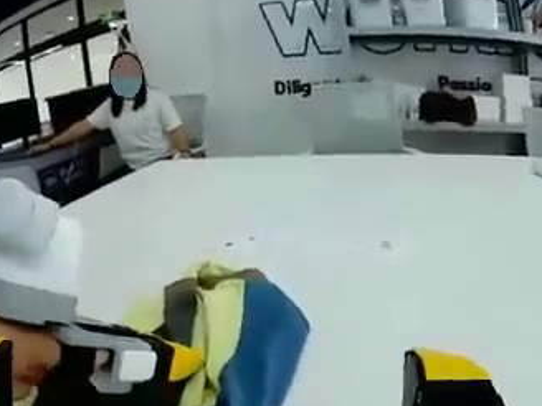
- greater camera distance (the spot at [328, 9], the spot at [237, 390]): The spot at [328, 9]
- farther from viewpoint the spot at [270, 116] vs the spot at [349, 316]: The spot at [270, 116]
- farther target (the spot at [144, 220], the spot at [32, 47]): The spot at [32, 47]
- the spot at [63, 2] depth from viewpoint: 3.1 m
